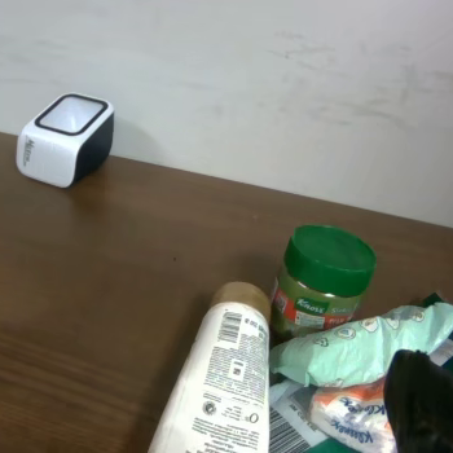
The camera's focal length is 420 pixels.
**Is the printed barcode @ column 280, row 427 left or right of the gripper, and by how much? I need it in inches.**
Right: 2.8 inches.

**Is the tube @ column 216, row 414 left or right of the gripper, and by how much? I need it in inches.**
Right: 1.1 inches.

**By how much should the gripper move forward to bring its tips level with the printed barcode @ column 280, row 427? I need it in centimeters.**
11.3 centimeters.

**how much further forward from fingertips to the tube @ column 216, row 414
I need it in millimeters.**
99 millimeters.

